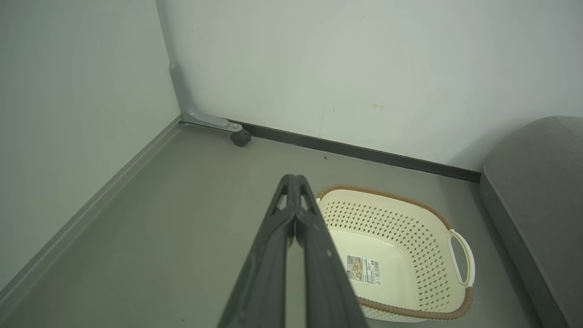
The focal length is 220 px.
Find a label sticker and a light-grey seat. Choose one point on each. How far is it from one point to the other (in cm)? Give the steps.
Label sticker: pixel (363, 268), depth ≈ 51.6 cm
Light-grey seat: pixel (531, 185), depth ≈ 50.2 cm
Difference across the image ≈ 45.3 cm
Depth difference = 51.6 - 50.2 = 1.4 cm
Total distance = √(difference across the image² + depth difference²) = √(45.3² + 1.4²) = 45.3 cm
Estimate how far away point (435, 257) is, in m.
0.467
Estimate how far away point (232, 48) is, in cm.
61.3
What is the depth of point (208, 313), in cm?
42.5
